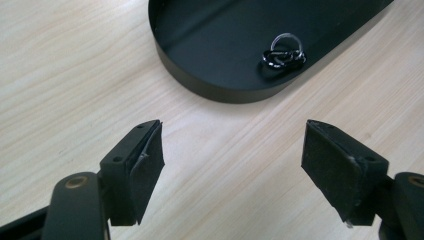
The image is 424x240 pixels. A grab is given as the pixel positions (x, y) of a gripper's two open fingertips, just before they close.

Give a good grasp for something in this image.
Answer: [[256, 71], [304, 44]]

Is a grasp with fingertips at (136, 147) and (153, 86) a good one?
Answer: No

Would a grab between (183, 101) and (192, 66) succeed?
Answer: Yes

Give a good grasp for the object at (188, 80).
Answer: [[222, 112], [226, 85]]

